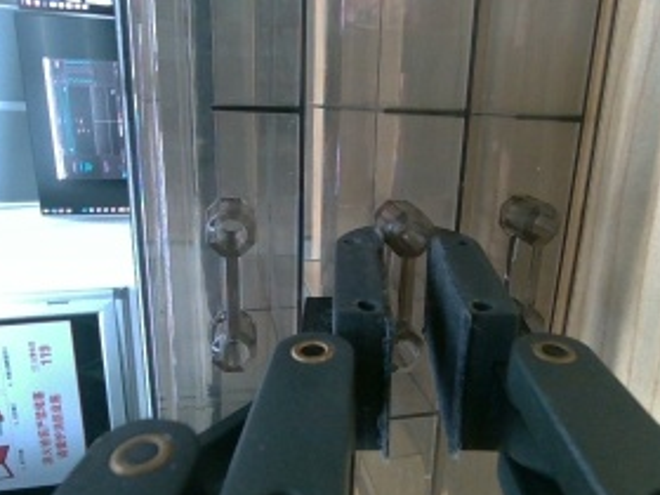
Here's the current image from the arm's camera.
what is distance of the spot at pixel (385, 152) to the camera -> 92mm.
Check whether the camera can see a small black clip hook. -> No.
